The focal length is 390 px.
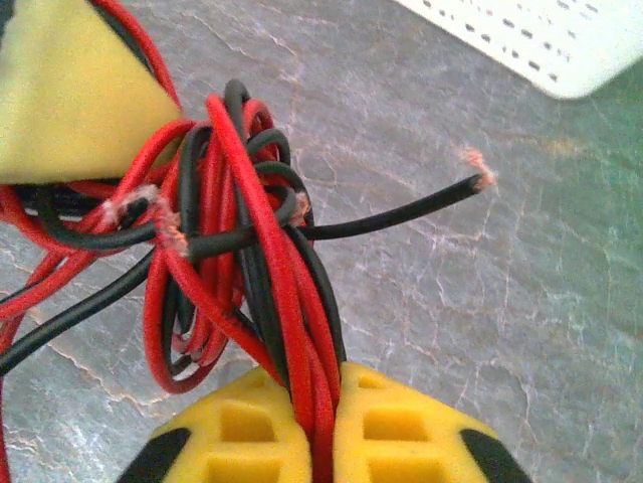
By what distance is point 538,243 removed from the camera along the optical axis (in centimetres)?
18.7

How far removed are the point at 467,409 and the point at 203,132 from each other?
14.5 cm

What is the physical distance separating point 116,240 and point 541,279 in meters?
0.176

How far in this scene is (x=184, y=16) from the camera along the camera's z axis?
25.8 centimetres

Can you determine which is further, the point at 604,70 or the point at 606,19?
the point at 604,70

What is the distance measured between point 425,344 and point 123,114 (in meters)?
0.142

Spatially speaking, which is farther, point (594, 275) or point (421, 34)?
point (421, 34)

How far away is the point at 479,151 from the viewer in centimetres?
20.9

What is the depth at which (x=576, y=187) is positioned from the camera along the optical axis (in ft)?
0.652

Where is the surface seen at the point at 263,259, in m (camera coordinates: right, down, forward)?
(-0.010, 0.004, 0.066)

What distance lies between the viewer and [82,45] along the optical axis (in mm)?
67

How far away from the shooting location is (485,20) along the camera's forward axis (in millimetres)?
205

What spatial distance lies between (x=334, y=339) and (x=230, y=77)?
205 millimetres

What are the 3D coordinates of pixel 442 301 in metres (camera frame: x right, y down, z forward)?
(0.052, 0.028, 0.176)

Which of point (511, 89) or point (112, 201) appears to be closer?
point (112, 201)

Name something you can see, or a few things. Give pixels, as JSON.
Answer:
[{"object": "cables", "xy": [232, 253]}]

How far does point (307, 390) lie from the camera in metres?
0.064

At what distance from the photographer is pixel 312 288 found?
0.229 feet
